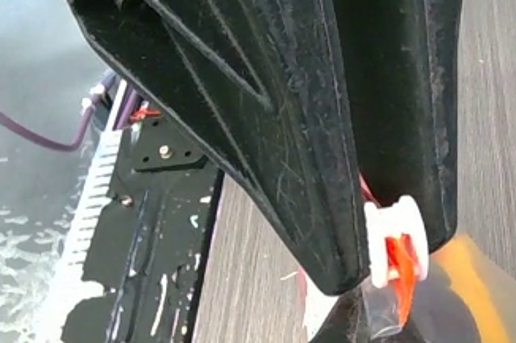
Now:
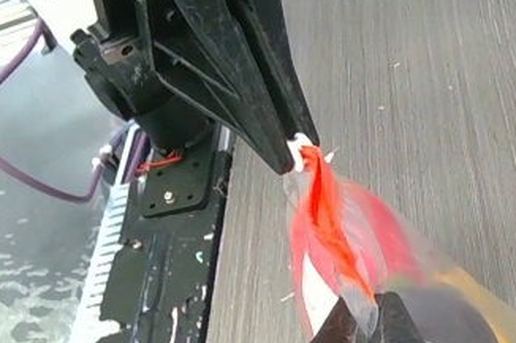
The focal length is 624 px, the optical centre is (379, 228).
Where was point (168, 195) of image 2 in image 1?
[164, 149]
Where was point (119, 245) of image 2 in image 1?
[107, 199]
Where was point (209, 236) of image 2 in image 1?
[206, 199]
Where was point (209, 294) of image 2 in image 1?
[203, 264]
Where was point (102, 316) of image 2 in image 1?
[84, 276]
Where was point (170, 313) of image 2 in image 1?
[159, 280]
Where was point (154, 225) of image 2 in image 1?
[146, 180]
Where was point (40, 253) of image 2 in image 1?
[20, 199]
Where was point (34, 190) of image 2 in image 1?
[16, 127]
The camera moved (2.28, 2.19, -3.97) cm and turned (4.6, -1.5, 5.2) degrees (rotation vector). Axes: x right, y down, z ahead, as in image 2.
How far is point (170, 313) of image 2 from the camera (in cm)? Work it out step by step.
Same point in image 1: (159, 280)
Lens distortion: small
Without the rotation = (159, 280) rotated by (-4.6, 1.5, -5.2) degrees = (183, 349)
Parallax in y = 349 - 313 = 36 px
Pixels from centre = 349 - 228 = 121 px
Depth = (focal length * move down - pixels from centre * move ahead) / parallax = (624 * 2.19 - 121 * (-3.97)) / 36 = (1366.56 - (-480.37)) / 36 = 1846.93 / 36 = 51.3 cm
